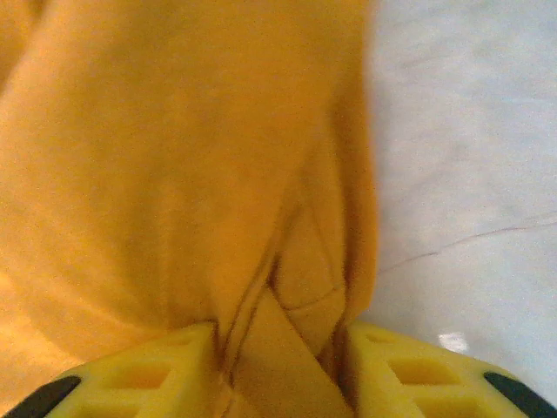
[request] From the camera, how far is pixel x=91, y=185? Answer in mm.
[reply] Maybe 86 mm.
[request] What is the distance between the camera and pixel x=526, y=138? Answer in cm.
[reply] Around 7.5 cm.
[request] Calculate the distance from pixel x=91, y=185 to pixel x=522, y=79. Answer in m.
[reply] About 0.103 m apart.
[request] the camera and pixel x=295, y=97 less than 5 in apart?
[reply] yes
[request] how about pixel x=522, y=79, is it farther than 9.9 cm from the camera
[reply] no
